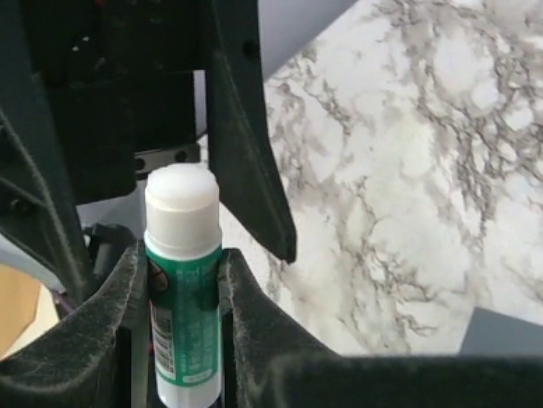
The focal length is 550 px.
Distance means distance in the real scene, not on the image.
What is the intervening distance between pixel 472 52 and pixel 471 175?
5.32 inches

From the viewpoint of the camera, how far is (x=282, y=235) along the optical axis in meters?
0.186

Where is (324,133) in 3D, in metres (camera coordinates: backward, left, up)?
(-0.623, -0.058, 0.080)

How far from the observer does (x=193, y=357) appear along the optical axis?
14.6cm

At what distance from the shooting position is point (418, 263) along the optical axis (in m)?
0.477

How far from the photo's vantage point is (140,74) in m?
0.216

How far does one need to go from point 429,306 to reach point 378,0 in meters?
0.387

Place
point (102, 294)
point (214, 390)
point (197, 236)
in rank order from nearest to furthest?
point (102, 294)
point (197, 236)
point (214, 390)

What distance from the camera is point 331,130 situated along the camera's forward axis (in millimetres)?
617

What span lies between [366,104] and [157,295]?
52.4 cm

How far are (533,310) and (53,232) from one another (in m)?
0.350

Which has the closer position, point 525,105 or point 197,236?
point 197,236

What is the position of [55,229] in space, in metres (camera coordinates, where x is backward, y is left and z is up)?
(-0.165, 0.067, -0.008)

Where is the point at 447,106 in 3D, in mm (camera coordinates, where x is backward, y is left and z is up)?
(-528, -164, 91)

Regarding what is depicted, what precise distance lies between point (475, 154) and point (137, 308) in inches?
17.31

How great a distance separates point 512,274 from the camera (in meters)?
0.422

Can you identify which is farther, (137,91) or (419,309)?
(419,309)

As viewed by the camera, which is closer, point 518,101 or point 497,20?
point 518,101

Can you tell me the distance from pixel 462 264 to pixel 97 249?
0.349 metres

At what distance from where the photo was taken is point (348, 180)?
1.863 feet

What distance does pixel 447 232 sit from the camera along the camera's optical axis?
1.548 ft

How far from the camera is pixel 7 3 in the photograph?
17.0 cm

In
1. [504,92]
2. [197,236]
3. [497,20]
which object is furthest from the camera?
[497,20]
